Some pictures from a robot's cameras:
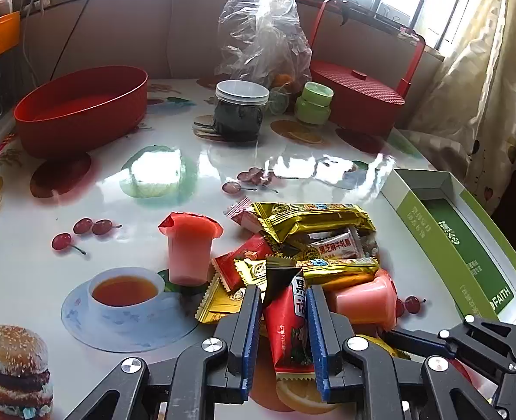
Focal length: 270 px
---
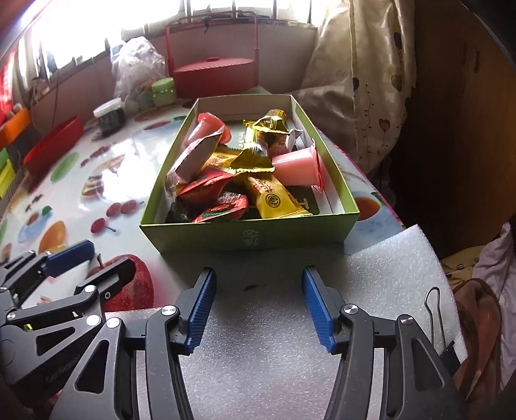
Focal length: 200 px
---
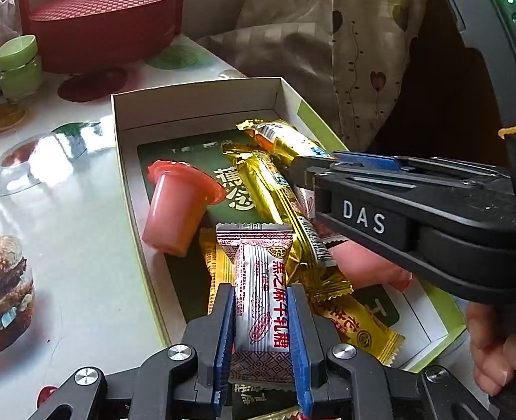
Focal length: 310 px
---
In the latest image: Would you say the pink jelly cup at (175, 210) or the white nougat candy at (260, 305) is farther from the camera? the pink jelly cup
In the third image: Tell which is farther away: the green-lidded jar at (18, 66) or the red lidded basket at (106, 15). the red lidded basket
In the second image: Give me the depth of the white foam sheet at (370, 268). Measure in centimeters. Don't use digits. thirteen centimetres
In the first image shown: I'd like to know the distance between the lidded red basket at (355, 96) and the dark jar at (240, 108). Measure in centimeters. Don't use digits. twenty-one centimetres
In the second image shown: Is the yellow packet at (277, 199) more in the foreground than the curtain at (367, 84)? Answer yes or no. yes
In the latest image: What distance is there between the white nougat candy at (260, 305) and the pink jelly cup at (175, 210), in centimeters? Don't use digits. seven centimetres
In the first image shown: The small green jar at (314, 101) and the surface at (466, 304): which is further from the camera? the small green jar at (314, 101)
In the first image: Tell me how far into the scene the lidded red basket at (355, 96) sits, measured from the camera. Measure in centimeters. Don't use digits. forty centimetres
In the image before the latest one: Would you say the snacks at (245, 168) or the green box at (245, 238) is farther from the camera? the snacks
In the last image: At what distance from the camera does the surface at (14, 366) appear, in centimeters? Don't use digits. eleven centimetres
